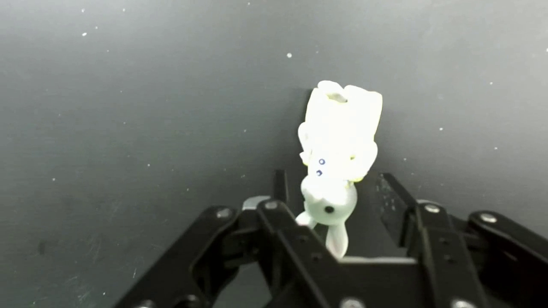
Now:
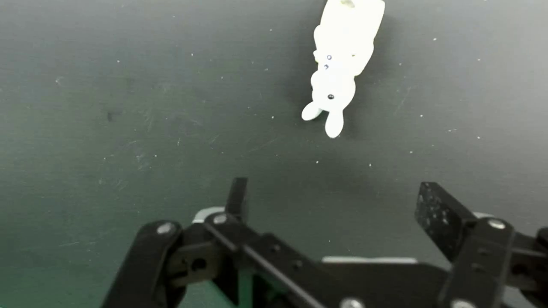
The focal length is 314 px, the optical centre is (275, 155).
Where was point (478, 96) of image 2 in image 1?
[502, 189]
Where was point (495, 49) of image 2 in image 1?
[513, 136]
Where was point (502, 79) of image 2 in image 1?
[527, 169]
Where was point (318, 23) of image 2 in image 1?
[303, 120]
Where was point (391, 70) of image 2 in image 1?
[396, 167]
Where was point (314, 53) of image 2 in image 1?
[301, 155]
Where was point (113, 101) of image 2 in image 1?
[46, 229]
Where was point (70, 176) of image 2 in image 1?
out of view
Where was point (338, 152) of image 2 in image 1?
hidden
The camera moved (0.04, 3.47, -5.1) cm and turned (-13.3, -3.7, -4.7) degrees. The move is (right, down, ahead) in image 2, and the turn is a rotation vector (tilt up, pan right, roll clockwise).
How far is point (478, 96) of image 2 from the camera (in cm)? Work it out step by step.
Same point in image 1: (502, 189)
Lens distortion: small
Corrected for the turn = (502, 189) rotated by (13.3, 3.7, 4.7) degrees = (532, 136)
Disparity in x = 532 - 478 = 54 px
Pixels from centre = 532 - 275 = 257 px
Depth = (focal length * move right - pixels from centre * move ahead) / disparity = (314 * 0.04 - 257 * (-5.1)) / 54 = (12.56 - (-1310.7)) / 54 = 1323.26 / 54 = 24.5 cm
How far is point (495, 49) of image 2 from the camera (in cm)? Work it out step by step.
Same point in image 1: (513, 136)
Lens distortion: small
Corrected for the turn = (513, 136) rotated by (13.3, 3.7, 4.7) degrees = (560, 80)
Disparity in x = 560 - 495 = 65 px
Pixels from centre = 560 - 275 = 285 px
Depth = (focal length * move right - pixels from centre * move ahead) / disparity = (314 * 0.04 - 285 * (-5.1)) / 65 = (12.56 - (-1453.5)) / 65 = 1466.06 / 65 = 22.6 cm
